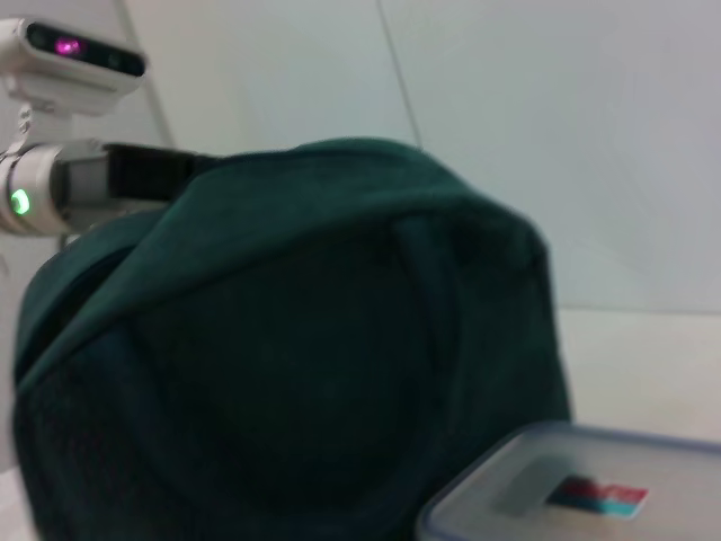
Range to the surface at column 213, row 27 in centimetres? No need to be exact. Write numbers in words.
one hundred two centimetres
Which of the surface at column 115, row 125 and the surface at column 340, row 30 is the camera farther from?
the surface at column 115, row 125
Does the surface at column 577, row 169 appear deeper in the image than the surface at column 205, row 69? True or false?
false
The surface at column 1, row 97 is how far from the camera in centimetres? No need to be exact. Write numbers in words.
one hundred twenty-four centimetres
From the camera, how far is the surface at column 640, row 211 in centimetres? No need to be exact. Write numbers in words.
fifty-four centimetres
